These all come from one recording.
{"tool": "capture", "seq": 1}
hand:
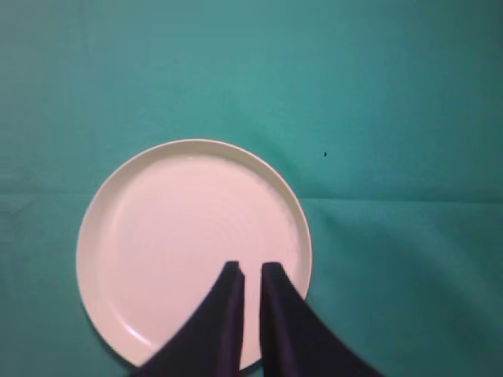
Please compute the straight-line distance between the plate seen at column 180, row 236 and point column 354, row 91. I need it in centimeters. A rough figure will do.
about 21 cm
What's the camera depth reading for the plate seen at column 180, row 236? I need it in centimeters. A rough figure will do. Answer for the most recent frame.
about 36 cm
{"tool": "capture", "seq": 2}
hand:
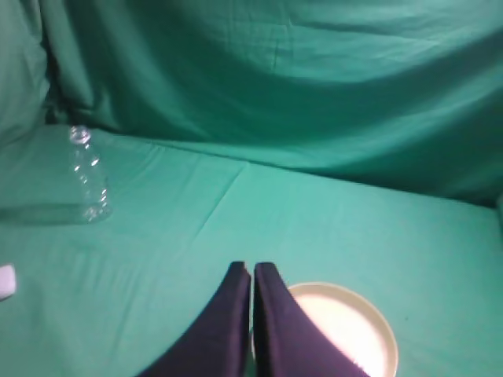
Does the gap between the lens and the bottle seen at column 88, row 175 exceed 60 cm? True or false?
true
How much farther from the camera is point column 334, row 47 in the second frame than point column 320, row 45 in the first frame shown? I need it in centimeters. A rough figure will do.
30 cm
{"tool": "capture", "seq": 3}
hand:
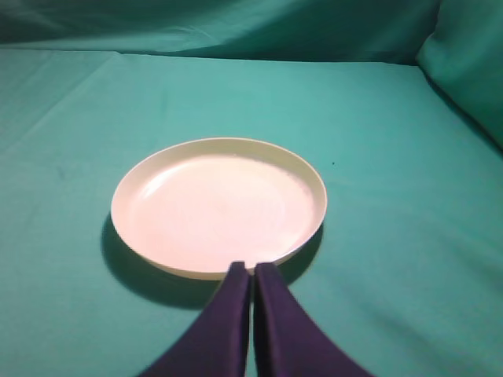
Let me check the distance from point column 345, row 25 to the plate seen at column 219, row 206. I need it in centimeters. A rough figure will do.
about 41 cm
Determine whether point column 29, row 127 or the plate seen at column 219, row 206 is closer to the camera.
the plate seen at column 219, row 206
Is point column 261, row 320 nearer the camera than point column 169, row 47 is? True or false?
true
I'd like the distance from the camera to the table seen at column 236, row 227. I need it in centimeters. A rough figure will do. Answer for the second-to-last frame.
about 71 cm
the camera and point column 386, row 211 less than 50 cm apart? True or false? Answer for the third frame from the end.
true
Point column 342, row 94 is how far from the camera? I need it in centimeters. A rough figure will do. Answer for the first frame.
about 36 cm
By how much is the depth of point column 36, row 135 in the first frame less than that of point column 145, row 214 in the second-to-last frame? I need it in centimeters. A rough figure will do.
36 cm
